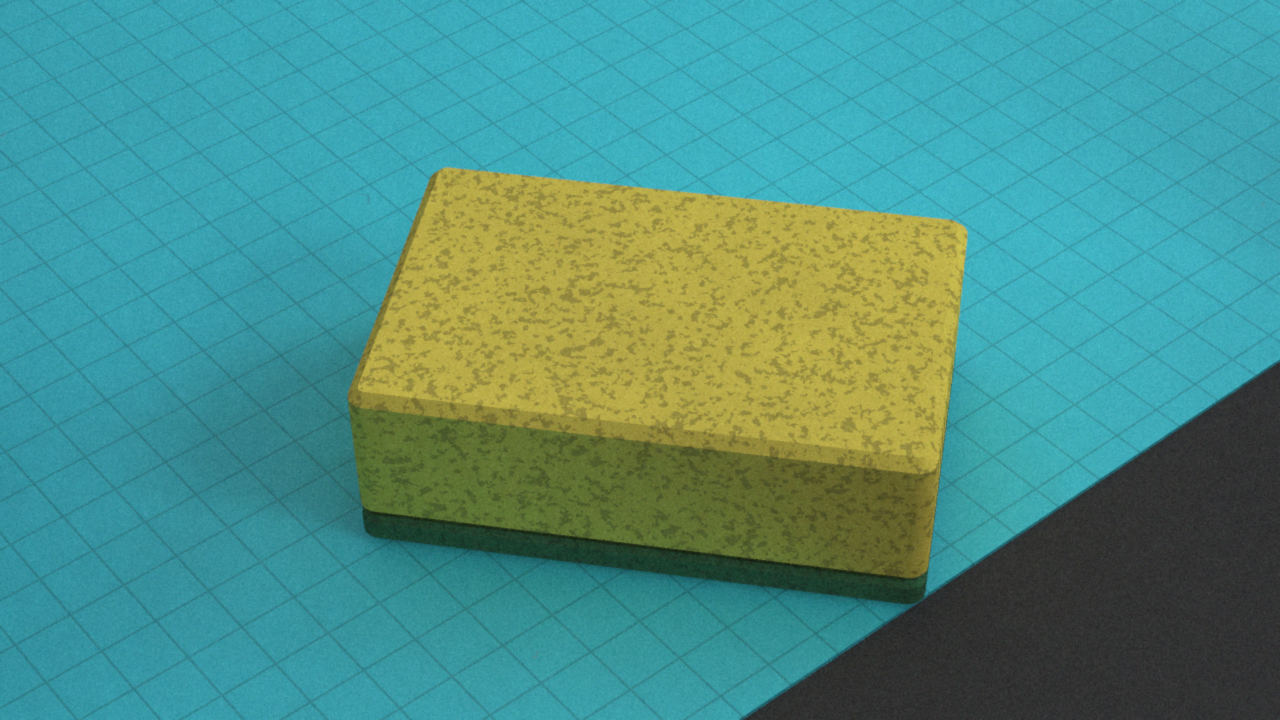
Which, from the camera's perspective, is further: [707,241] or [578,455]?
[707,241]

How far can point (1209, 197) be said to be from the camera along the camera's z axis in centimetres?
52.3

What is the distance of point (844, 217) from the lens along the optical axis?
46.3cm

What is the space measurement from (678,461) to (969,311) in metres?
0.098

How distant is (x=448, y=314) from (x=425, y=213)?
0.029 m

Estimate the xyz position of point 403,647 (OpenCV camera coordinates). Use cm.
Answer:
(-4.2, 5.1, 43.5)

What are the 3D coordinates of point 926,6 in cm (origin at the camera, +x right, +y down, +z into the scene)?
(6.6, -8.2, 57.4)

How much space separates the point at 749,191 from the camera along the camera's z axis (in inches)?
20.70

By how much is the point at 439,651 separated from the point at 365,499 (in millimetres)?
32

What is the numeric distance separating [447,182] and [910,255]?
0.293ft

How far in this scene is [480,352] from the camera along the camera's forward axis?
0.437 metres

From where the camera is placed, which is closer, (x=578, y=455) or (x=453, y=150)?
(x=578, y=455)

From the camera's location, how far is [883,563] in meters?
0.433

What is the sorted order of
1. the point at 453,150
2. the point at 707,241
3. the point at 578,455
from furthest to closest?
the point at 453,150 > the point at 707,241 > the point at 578,455

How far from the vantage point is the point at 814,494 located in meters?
0.424

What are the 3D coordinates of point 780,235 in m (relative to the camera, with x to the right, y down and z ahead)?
(0.026, -0.023, 0.459)

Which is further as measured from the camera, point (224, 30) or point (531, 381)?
point (224, 30)

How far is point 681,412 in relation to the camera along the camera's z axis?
425 millimetres

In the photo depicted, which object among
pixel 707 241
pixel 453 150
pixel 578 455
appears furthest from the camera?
pixel 453 150

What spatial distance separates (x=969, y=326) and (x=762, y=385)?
0.079m

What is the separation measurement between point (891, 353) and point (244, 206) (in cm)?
15.9

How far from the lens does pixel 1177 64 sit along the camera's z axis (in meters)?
0.557

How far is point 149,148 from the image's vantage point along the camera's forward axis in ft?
1.769
